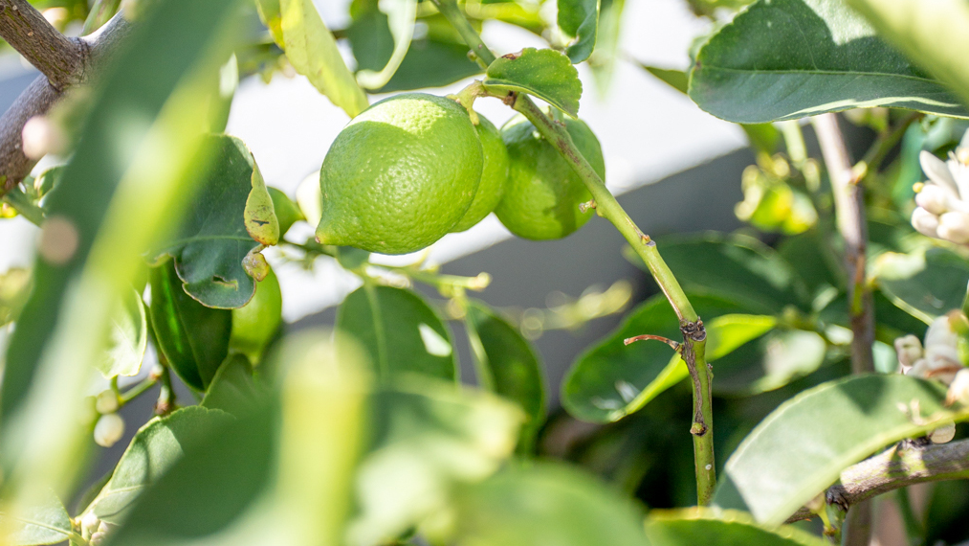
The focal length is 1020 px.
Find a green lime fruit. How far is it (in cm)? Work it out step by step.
Pixel: (400, 175)
Edge pixels: (321, 243), (466, 114)
Size in pixels = sqrt((466 - 321)^2 + (243 - 114)^2) = 194 px
True size: about 5.3 cm
Depth = focal length * true size / size in pixels = 1020 * 5.3 / 194 = 27.9 cm
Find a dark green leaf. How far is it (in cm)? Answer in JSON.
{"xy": [832, 44], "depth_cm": 29.5}
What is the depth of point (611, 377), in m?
0.407
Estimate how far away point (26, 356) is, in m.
0.169
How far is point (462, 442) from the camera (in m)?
0.166
